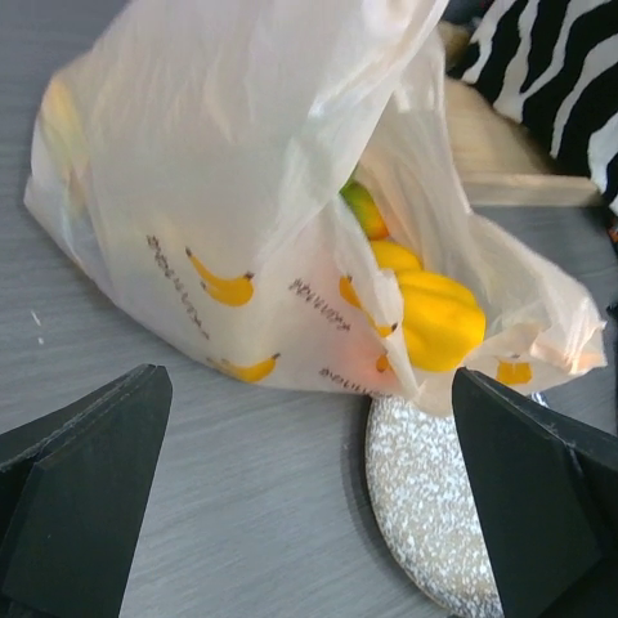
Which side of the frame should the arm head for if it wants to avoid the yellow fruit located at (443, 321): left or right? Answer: left
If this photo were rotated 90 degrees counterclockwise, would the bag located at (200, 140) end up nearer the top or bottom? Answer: bottom
